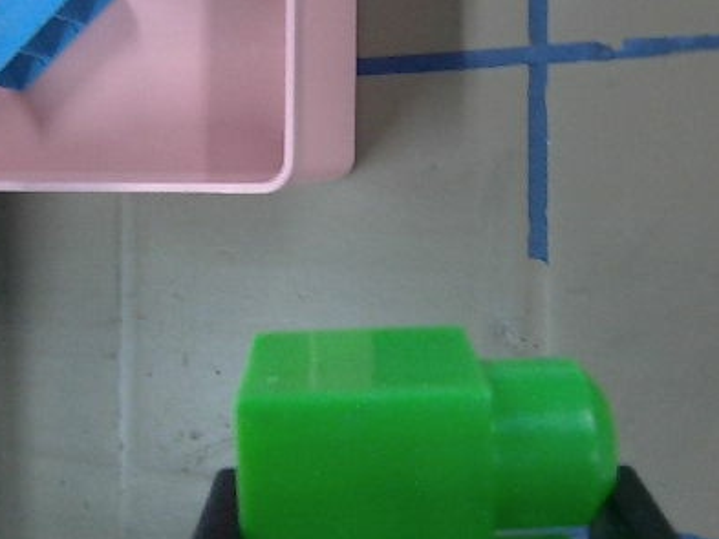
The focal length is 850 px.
the spot at x=600, y=24 camera depth: 41.4 cm
lens-to-spot at x=10, y=348 distance: 55.4 cm
depth to the spot at x=136, y=517: 52.9 cm
distant one of the spot at x=540, y=121, the spot at x=375, y=492: the spot at x=540, y=121
